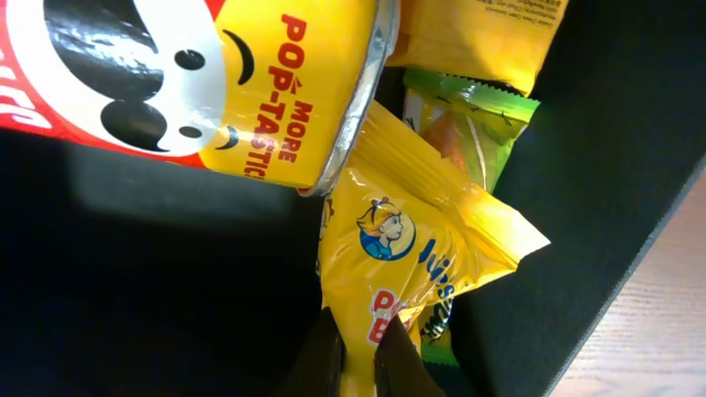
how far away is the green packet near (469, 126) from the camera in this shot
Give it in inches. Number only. 5.4
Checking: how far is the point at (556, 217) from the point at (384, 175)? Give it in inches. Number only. 3.0
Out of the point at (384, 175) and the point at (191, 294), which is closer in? point at (384, 175)
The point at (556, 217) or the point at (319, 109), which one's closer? point at (319, 109)
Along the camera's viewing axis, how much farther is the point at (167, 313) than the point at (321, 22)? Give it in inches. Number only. 3.3
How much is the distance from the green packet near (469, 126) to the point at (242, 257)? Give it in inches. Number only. 4.3
